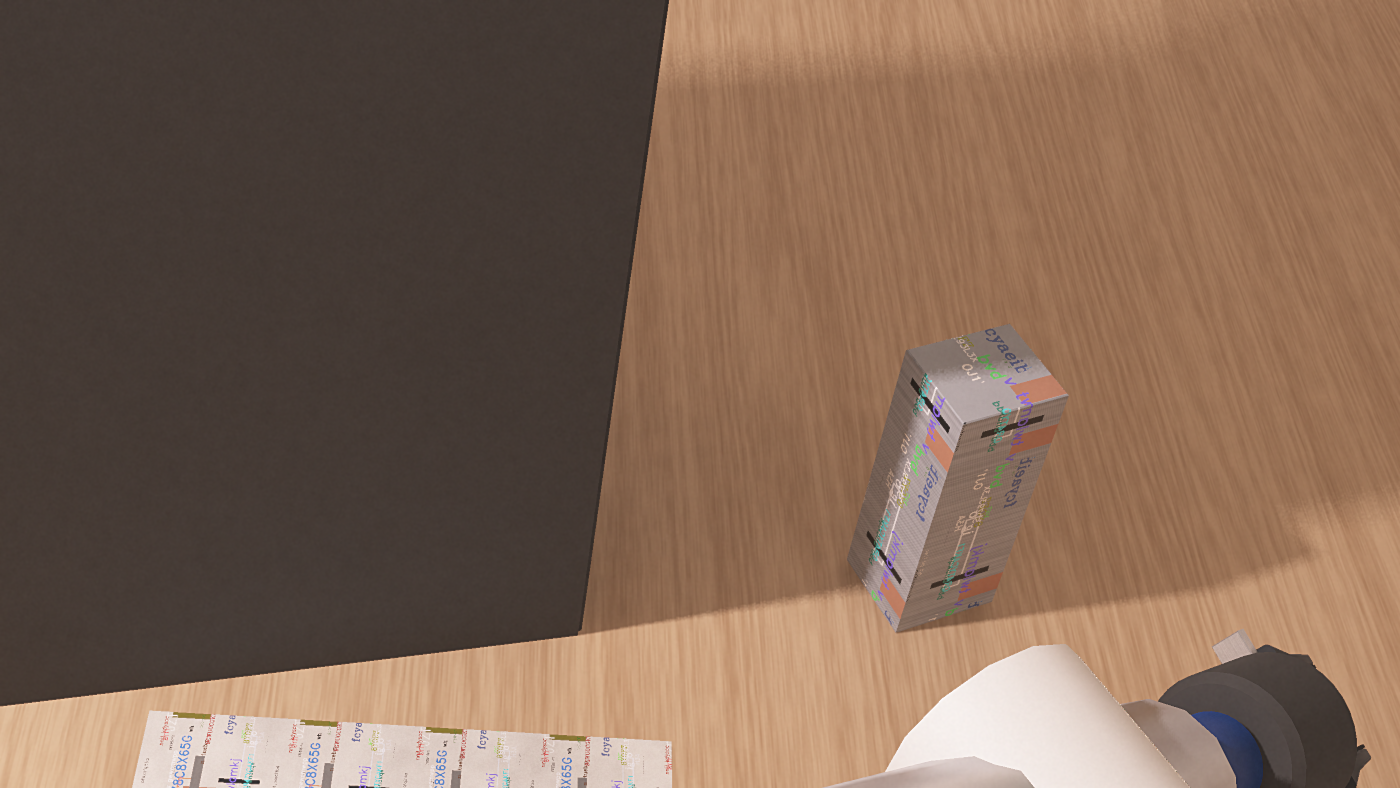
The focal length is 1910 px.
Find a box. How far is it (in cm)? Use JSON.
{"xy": [954, 474], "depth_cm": 109.3}
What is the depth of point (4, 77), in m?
0.787
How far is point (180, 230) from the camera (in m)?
0.866
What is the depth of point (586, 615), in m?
1.170
